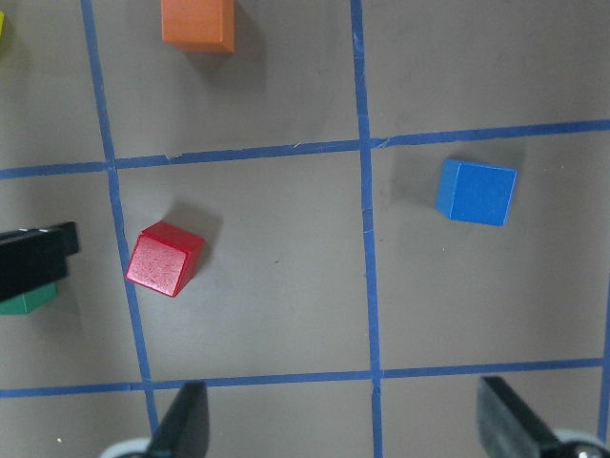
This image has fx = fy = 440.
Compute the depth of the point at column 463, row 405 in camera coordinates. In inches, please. 18.5 inches or so.
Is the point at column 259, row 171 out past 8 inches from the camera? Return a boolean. True
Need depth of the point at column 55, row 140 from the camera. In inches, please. 16.8 inches from the camera.
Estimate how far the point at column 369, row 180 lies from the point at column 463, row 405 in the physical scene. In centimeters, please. That's roughly 26.0 centimeters.
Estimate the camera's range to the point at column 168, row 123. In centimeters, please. Approximately 41.9 centimeters.
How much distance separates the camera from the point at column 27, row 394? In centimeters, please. 48.9 centimeters or so.
